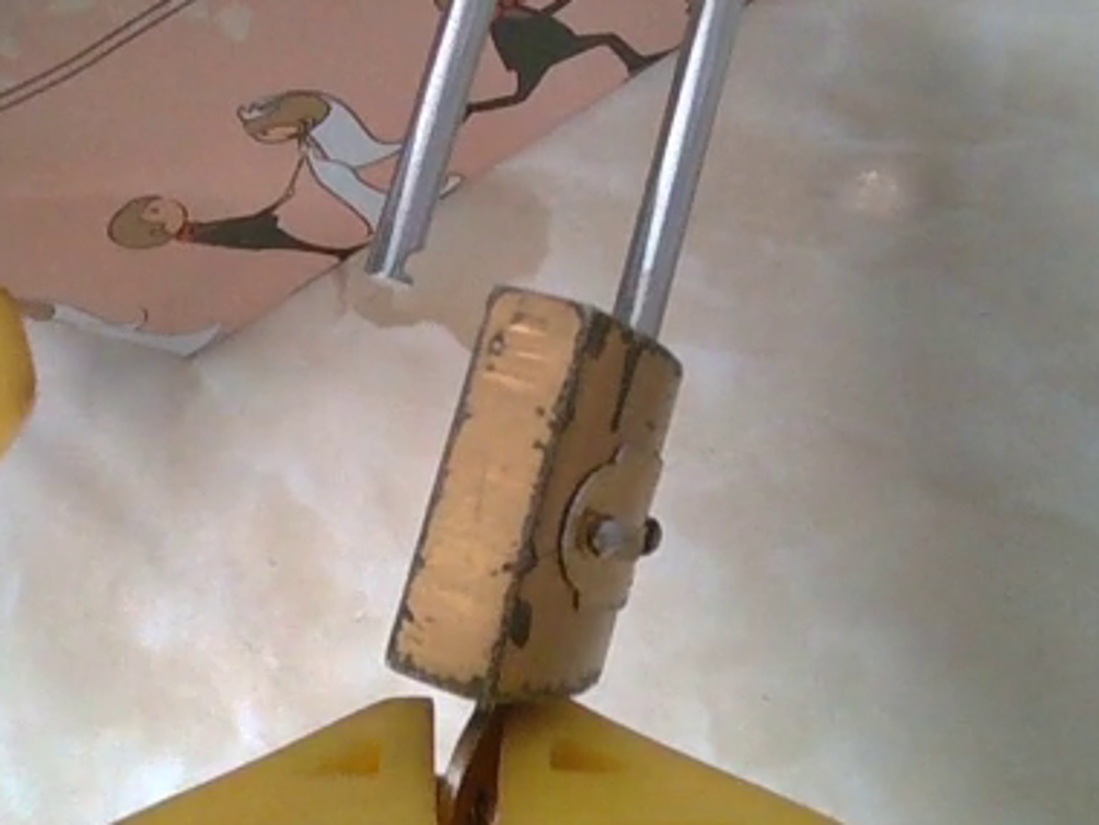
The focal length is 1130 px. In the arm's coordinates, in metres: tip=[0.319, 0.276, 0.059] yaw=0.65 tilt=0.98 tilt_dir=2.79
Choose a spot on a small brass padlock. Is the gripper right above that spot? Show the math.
Small brass padlock: pixel (539, 496)
Spot straight below the gripper: (715, 732)
Gap right in the image: about 0.021 m, ignoring height (the point only appears left of the landing spot because of the viewpoint)
Gap up in the image: about 0.017 m
Image right, in the arm's axes = (cos(yaw), sin(yaw)) = (cos(0.65), sin(0.65)) = (0.796, 0.605)
Image up, in the arm's axes = (-sin(yaw), cos(yaw)) = (-0.605, 0.796)
Move = gap right * image right + gap up * image up = 0.021 * (0.796, 0.605) + 0.017 * (-0.605, 0.796) = (0.006, 0.026) m
Goal = tip + move = (0.319, 0.276) + (0.006, 0.026) = (0.325, 0.302) m
Distance to move = sqrt(0.006^2 + 0.026^2) = 0.027 m
Lined up (within 0.02 m)? 0.027 >= 0.02, so no
